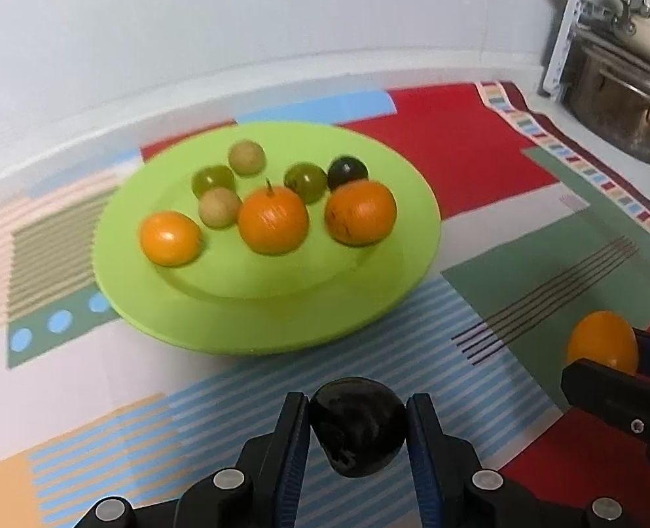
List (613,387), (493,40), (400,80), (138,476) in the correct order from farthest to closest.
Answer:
(493,40), (400,80), (138,476), (613,387)

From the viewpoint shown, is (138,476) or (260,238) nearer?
(138,476)

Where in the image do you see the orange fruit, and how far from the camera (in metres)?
(601, 340), 0.121 metres

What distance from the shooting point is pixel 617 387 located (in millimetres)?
101

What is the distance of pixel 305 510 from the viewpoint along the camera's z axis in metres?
0.14

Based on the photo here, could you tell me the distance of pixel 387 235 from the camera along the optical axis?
0.23m

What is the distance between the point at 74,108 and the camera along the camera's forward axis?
26.4 centimetres

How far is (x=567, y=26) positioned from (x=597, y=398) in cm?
50.9

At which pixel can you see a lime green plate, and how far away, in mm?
(258,311), 195 mm

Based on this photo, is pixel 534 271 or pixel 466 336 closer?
pixel 466 336

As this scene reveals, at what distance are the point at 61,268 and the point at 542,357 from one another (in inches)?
11.83

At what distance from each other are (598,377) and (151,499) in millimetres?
181

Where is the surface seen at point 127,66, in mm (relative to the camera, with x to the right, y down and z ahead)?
(-160, -161, 267)

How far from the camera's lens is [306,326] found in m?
0.18

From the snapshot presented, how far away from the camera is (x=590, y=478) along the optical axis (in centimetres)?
14.0

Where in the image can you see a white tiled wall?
(166, 23)

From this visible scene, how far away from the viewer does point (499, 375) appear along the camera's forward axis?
0.597ft

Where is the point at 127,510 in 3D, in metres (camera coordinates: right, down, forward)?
(-0.041, 0.048, 0.062)

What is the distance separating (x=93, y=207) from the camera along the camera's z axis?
26.8 centimetres

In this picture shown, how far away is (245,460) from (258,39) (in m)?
0.33
